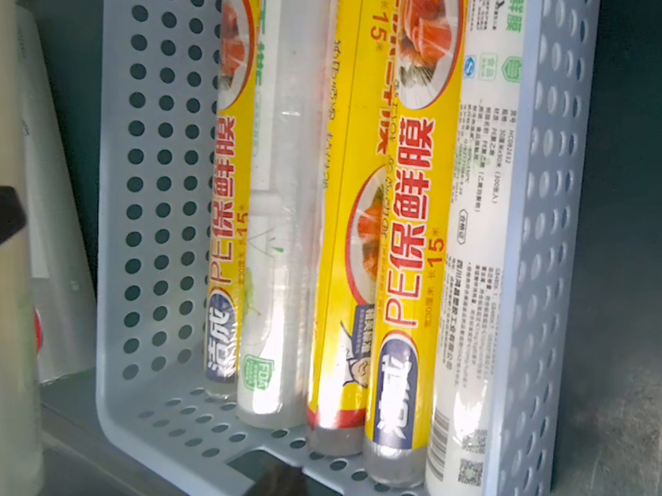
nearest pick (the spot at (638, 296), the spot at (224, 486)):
the spot at (638, 296)
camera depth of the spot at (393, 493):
26.5cm
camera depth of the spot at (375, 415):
26.7cm
